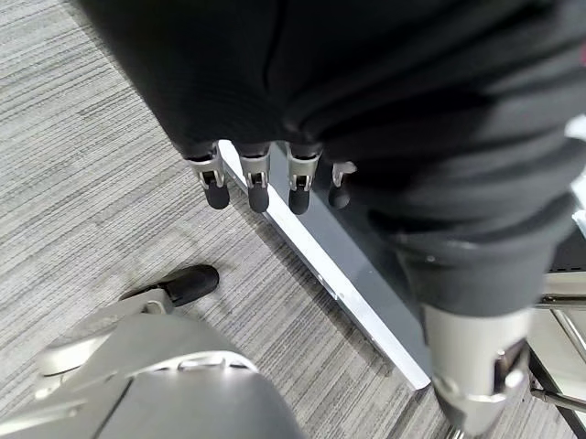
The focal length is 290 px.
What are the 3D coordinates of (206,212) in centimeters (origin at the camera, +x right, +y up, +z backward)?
(-19.5, 5.0, -59.8)

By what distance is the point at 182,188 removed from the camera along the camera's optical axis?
584 mm

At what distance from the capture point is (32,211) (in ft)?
1.580

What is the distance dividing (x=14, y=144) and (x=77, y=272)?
9.50 inches

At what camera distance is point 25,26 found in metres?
0.511

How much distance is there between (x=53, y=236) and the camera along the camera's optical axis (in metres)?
0.489

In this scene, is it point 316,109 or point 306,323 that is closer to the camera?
point 316,109

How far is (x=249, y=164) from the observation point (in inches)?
6.45

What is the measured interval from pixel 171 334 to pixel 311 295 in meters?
0.478

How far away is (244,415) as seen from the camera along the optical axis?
12.9cm

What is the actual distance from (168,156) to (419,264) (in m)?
0.616

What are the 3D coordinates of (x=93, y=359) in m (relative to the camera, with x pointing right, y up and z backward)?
(-0.135, -0.081, -0.187)

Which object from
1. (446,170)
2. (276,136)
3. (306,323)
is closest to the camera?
(446,170)

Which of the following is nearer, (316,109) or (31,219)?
(316,109)

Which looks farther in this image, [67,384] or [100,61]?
[100,61]

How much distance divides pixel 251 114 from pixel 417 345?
62.2 centimetres

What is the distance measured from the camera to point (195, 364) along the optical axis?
163mm

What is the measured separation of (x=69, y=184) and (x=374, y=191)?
2.032 ft

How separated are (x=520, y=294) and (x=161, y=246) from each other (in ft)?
1.917

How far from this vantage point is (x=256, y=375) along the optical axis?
0.548 feet

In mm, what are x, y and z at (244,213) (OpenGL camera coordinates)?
(-122, 51, -631)

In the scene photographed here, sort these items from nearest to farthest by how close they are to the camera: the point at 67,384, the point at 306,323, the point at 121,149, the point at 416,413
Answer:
the point at 67,384, the point at 121,149, the point at 306,323, the point at 416,413

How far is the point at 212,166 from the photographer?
0.141 metres
